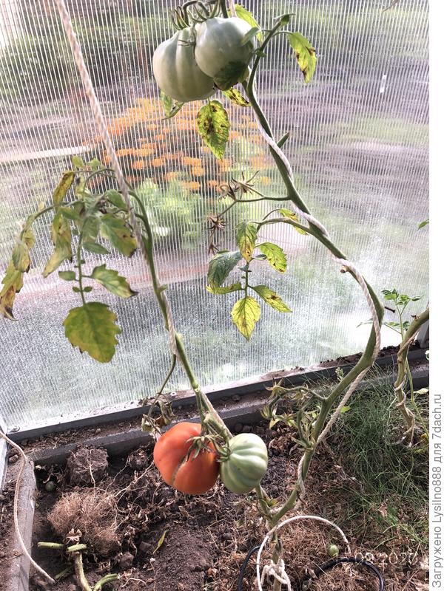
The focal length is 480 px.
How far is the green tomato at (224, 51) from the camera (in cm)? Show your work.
Edges: (214, 17), (214, 78)
Actual span ≈ 7.7 cm
Apparent span = 78 − 17 = 61 px
Depth = focal length × actual span / apparent span = 480 × 7.7 / 61 = 60.6 cm
